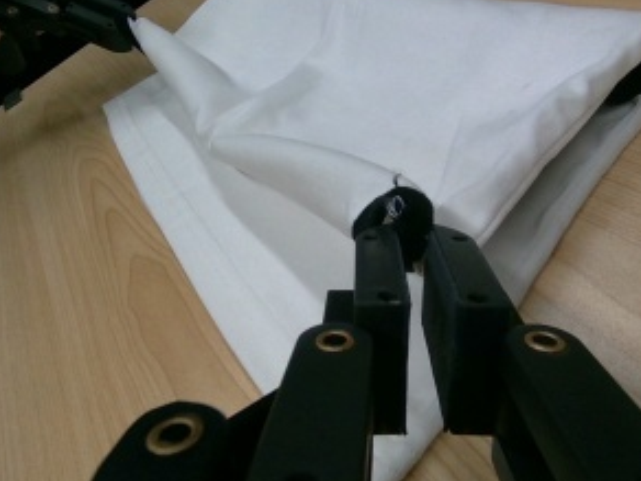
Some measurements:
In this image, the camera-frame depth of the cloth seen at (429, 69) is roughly 21 cm.
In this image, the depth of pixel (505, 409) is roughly 7 cm.
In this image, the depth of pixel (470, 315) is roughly 7 cm.
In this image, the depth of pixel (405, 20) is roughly 23 cm.
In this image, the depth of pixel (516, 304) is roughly 14 cm.
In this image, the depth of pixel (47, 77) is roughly 54 cm.
